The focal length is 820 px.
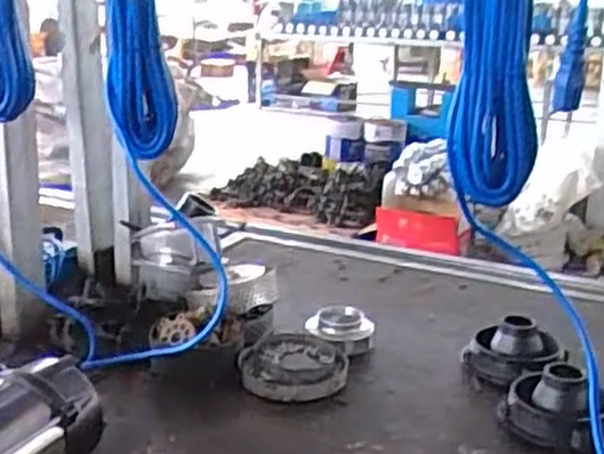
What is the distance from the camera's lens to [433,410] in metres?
1.020

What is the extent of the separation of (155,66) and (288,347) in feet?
1.440

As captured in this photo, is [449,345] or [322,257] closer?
[449,345]

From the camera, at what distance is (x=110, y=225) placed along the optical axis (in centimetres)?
139.0

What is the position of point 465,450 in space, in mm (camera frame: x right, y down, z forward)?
(185, 254, 934)

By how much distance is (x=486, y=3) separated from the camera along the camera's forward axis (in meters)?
0.729

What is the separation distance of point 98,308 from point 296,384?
0.330 meters

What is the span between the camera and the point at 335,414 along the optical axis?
1.019 meters

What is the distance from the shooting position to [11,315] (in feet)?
3.756

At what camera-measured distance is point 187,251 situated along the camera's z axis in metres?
1.259

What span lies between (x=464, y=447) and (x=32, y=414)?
47.4cm

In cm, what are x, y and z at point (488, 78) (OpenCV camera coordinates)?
(17.0, -13.6, 75.6)

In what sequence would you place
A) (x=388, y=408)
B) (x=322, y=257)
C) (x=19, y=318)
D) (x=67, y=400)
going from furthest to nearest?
1. (x=322, y=257)
2. (x=19, y=318)
3. (x=388, y=408)
4. (x=67, y=400)

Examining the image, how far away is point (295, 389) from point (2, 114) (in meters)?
0.500

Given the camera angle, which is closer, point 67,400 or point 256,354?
point 67,400

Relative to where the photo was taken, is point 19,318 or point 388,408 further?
point 19,318

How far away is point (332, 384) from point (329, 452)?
134 millimetres

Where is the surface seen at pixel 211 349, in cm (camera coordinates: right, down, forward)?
(-11.9, 16.2, 108.2)

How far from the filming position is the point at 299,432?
99.0 cm

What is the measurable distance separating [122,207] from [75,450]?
0.602 meters

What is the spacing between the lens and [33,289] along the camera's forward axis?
112.5cm

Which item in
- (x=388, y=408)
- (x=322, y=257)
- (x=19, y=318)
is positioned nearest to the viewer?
(x=388, y=408)

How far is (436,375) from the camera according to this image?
113.0cm
